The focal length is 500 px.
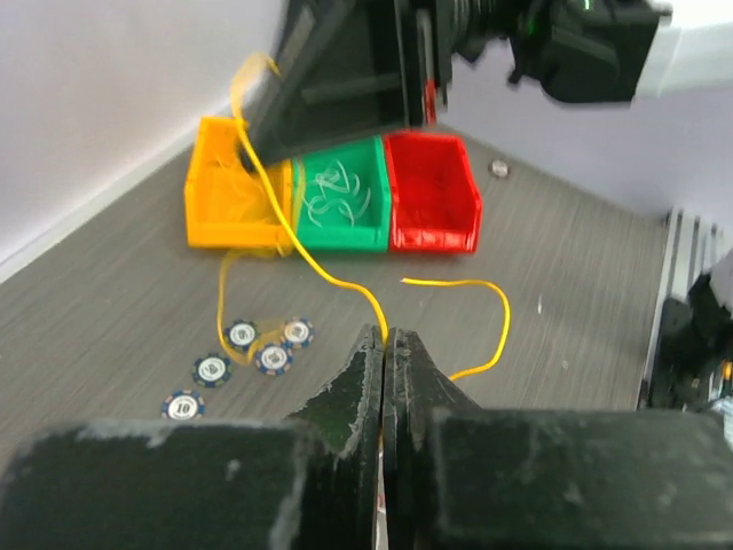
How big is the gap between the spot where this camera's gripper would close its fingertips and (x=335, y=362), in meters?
0.422

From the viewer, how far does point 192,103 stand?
0.761 m

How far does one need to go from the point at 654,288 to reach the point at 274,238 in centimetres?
54.6

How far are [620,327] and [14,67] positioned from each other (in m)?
0.755

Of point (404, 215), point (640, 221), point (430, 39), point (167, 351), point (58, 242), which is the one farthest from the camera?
point (640, 221)

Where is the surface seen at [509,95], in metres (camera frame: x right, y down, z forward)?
(0.241, -0.302, 0.818)

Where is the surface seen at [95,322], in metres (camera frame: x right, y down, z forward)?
(-0.293, 0.052, 0.556)

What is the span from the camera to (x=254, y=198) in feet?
2.277

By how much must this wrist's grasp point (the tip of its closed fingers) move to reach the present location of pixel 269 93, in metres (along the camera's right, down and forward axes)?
(-0.047, -0.094, 0.059)

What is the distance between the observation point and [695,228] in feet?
2.592

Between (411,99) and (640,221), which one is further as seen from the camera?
(640,221)

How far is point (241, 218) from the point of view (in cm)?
67.0

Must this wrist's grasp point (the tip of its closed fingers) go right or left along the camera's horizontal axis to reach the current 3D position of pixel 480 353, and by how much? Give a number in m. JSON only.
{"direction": "right", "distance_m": 0.131}

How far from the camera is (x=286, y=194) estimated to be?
60.8 cm

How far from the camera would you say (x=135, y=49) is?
24.64 inches

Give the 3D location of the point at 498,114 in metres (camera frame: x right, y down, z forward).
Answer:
(0.232, -0.281, 0.849)

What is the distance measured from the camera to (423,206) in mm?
724

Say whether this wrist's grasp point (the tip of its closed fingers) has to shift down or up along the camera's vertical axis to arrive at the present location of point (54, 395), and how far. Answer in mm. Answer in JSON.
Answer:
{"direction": "down", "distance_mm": 100}

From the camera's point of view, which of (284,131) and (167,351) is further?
(167,351)

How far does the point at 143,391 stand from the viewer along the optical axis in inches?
20.30

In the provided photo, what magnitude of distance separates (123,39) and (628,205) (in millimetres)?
797

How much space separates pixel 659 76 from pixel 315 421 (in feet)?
1.022

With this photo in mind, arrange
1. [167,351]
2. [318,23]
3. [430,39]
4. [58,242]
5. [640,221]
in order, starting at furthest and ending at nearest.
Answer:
[640,221]
[58,242]
[167,351]
[430,39]
[318,23]

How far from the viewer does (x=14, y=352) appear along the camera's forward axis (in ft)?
1.720

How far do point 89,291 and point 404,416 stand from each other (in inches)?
23.31

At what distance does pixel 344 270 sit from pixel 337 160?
0.601 feet

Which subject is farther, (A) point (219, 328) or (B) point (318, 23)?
(A) point (219, 328)
